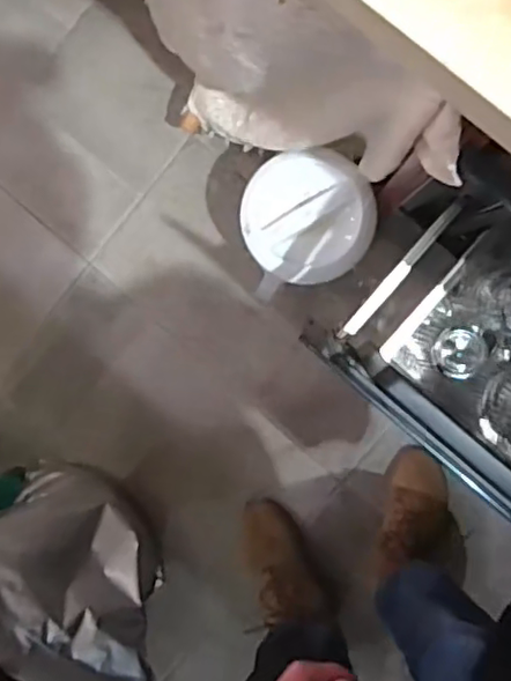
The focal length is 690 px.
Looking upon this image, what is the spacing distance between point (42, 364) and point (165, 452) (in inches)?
10.17

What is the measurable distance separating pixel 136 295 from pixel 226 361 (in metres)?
0.19

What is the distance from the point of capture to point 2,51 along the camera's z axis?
116.4cm

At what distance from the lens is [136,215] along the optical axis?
113.3 centimetres

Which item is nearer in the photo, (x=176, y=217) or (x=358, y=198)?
(x=358, y=198)

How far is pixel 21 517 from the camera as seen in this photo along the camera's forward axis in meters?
0.94

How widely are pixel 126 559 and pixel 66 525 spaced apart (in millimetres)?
97

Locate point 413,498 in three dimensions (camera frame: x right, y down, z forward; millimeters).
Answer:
(230, 230, 1045)

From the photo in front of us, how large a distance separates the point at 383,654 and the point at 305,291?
590 millimetres

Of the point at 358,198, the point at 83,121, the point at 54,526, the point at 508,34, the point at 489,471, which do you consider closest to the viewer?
the point at 508,34

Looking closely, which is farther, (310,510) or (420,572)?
(310,510)

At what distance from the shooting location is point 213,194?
111.9 cm

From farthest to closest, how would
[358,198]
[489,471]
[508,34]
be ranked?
[358,198]
[489,471]
[508,34]

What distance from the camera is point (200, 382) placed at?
3.843 ft

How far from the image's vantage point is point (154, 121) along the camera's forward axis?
1.11 metres

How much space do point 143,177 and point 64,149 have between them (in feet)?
0.48

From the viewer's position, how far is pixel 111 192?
3.810ft

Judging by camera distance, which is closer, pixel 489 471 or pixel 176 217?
pixel 489 471

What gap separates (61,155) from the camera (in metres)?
1.15

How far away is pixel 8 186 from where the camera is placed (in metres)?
1.22

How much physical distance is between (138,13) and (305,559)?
937mm

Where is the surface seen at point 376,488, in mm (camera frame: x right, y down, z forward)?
(191, 234, 1138)

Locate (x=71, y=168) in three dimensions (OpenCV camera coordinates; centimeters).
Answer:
(-32.1, -30.0, 115.4)
